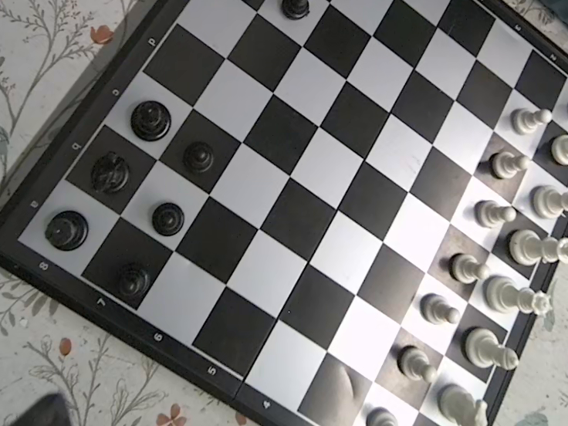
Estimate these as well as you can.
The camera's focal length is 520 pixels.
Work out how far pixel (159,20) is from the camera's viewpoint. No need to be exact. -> Its depth is about 0.28 m.
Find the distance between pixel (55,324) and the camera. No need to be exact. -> Looks like 0.28 m.
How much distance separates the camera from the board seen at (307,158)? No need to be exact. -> That's 0.29 m.
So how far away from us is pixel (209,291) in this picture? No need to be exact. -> Its depth is about 0.28 m.
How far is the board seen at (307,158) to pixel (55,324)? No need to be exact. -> 0.15 m or so.
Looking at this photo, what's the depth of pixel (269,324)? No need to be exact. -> The camera is 0.29 m from pixel (269,324).
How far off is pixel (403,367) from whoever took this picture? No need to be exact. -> About 0.30 m from the camera.
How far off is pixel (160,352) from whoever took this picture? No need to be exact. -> About 0.28 m.
